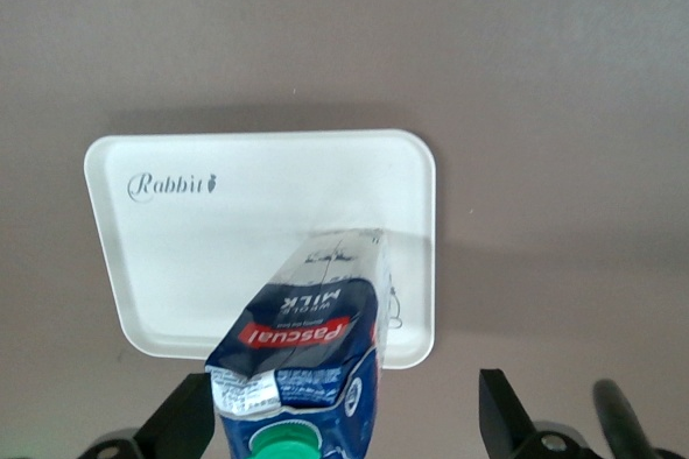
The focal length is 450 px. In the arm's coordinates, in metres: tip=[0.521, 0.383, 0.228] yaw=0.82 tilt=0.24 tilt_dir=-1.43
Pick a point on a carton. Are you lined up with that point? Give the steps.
Carton: pixel (306, 369)
Going straight down, the gripper lands at: (400, 205)
Offset right in the image ≈ -0.023 m
Offset up in the image ≈ -0.018 m
Image right, in the arm's axes = (cos(yaw), sin(yaw)) = (cos(0.82), sin(0.82)) = (0.682, 0.731)
Image up, in the arm's axes = (-sin(yaw), cos(yaw)) = (-0.731, 0.682)
Move = offset right × image right + offset up × image up = -0.023 × (0.682, 0.731) + (-0.018) × (-0.731, 0.682) = (-0.003, -0.029) m
New position = tip + move = (0.521, 0.383) + (-0.003, -0.029) = (0.518, 0.354) m
Length of the move = √((-0.003)² + (-0.029)²) = 0.029 m
Lined up (within 0.02 m)? 0.029 ≥ 0.02, so no
